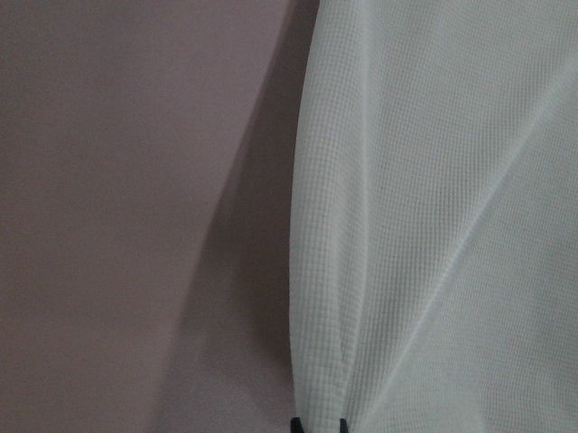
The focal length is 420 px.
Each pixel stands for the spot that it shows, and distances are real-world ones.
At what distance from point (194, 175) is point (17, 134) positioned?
7.8 centimetres

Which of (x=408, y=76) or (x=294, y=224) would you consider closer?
(x=294, y=224)

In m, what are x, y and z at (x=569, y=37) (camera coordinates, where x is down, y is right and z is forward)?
(-0.108, 0.167, 0.248)

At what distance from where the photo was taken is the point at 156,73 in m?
0.199

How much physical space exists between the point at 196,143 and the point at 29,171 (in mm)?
74

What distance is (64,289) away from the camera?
18.6 cm

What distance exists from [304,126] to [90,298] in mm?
123

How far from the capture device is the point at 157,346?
0.193m

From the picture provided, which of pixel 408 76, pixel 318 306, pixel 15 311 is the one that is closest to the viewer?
pixel 318 306

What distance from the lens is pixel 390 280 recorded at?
20.3 cm

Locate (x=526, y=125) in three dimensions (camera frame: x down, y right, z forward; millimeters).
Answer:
(-53, 133, 236)

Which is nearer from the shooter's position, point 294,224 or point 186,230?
point 294,224

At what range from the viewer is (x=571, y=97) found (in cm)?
24.8

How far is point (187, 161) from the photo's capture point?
200 mm

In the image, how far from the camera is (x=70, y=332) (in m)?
0.185

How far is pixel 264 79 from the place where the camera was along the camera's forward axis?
0.689 feet

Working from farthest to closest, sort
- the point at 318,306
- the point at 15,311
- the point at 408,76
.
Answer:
the point at 408,76
the point at 15,311
the point at 318,306

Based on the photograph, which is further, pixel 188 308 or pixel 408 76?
pixel 408 76

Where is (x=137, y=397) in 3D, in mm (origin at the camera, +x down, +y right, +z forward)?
(81, -69, 190)

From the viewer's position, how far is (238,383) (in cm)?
20.0

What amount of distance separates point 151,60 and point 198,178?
6.0 centimetres

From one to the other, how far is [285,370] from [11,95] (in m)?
0.178

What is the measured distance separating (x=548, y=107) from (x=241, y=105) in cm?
17.8
